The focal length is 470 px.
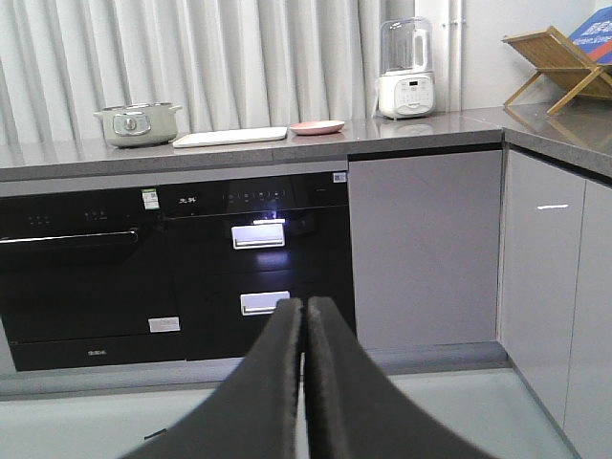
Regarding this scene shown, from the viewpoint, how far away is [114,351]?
1650 mm

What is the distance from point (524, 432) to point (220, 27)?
1.760 m

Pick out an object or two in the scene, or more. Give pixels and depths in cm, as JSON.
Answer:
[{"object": "wooden rack", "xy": [559, 59], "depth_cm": 161.7}, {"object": "tray", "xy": [231, 138], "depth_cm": 164.9}, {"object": "white blender", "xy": [406, 68], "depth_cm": 185.0}]

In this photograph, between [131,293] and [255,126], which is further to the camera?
[255,126]

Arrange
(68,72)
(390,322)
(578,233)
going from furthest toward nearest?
(68,72) > (390,322) > (578,233)

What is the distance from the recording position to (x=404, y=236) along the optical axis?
1.521 metres

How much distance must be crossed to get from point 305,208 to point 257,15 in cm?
90.6

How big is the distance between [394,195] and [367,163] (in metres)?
0.135

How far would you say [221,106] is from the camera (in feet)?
6.679

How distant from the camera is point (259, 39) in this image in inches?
76.45

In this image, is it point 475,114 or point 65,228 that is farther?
point 475,114

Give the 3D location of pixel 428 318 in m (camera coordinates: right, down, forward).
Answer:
(0.418, 0.351, 1.614)

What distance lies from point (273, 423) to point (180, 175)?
1458mm

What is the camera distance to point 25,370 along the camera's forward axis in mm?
1667

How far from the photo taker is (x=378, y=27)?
191.5cm

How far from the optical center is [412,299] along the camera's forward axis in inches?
62.66

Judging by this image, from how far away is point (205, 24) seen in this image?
1.950 metres

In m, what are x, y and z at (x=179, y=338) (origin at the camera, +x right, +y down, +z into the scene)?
(-0.433, 0.422, 1.639)
